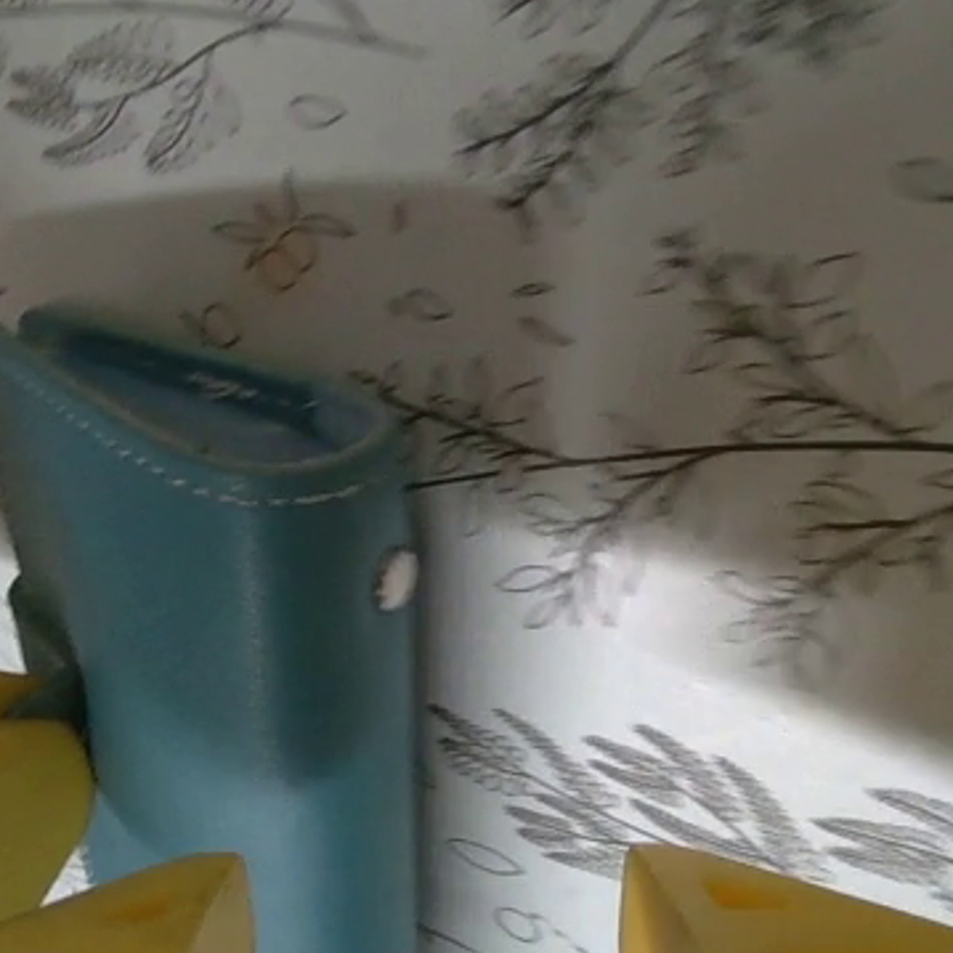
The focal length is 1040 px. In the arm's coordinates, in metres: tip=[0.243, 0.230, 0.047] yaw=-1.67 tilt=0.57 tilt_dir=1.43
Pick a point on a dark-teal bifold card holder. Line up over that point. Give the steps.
Dark-teal bifold card holder: at (208, 513)
Where the gripper would land: (597, 700)
Gap right in the image ≈ -0.028 m
Gap up in the image ≈ 0.029 m
Image right, in the arm's axes = (cos(yaw), sin(yaw)) = (cos(-1.67), sin(-1.67)) = (-0.099, -0.995)
Image up, in the arm's axes = (-sin(yaw), cos(yaw)) = (0.995, -0.099)
Move = gap right · image right + gap up · image up = -0.028 · (-0.099, -0.995) + 0.029 · (0.995, -0.099) = (0.032, 0.025) m
Goal = tip + move = (0.243, 0.230) + (0.032, 0.025) = (0.275, 0.255) m
Length of the move = √(0.032² + 0.025²) = 0.041 m
Lined up before the move (within 0.02 m)? 0.041 ≥ 0.02, so no
